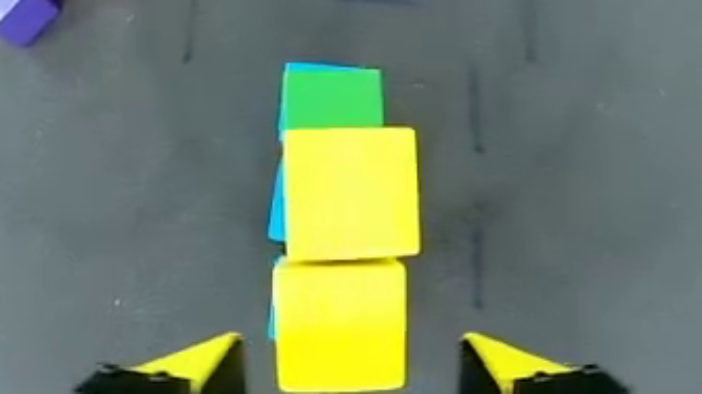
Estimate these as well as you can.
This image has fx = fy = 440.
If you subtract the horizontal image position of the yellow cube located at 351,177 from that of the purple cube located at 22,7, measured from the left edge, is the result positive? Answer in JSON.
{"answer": "no"}
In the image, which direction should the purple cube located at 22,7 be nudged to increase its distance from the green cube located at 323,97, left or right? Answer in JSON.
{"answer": "left"}
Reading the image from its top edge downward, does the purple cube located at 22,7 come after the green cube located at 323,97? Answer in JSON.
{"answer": "no"}
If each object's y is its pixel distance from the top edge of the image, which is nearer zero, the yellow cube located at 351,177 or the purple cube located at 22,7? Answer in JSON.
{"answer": "the purple cube"}
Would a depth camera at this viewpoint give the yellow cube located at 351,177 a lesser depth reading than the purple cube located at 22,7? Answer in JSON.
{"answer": "yes"}
